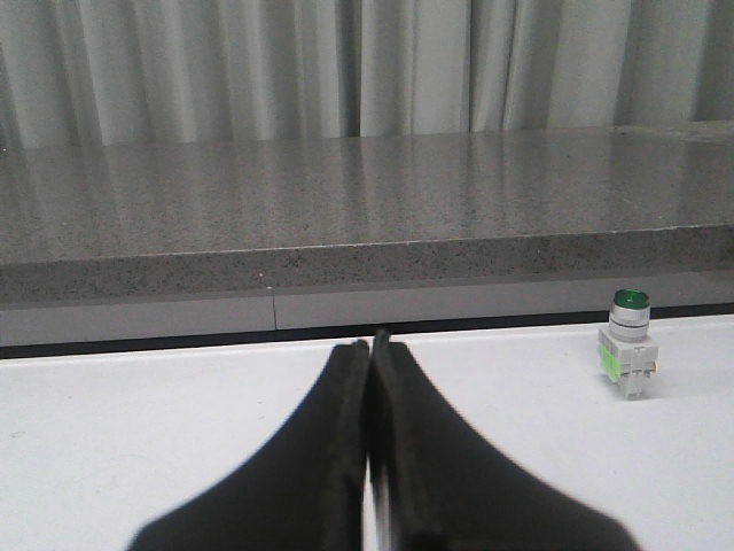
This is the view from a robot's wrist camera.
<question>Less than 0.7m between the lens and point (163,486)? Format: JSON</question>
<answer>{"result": true}</answer>
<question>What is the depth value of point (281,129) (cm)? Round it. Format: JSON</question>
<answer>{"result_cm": 108}</answer>
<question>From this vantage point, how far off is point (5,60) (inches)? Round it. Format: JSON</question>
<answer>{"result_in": 39}</answer>
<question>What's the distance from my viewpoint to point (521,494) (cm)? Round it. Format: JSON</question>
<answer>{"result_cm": 7}</answer>
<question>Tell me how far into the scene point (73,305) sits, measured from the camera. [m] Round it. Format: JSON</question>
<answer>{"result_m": 0.53}</answer>
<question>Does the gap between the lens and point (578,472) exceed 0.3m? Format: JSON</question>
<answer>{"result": true}</answer>
